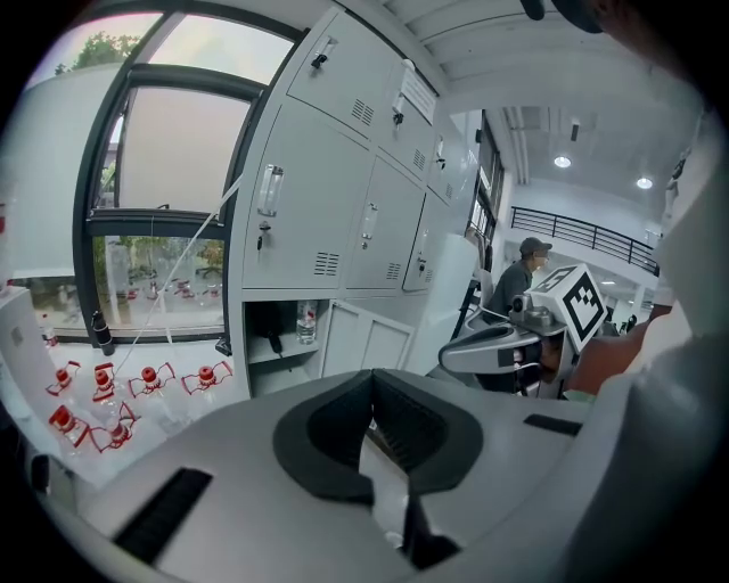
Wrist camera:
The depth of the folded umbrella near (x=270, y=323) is 656 mm.
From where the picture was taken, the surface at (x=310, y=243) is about 419 mm away.
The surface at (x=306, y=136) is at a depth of 312 mm.
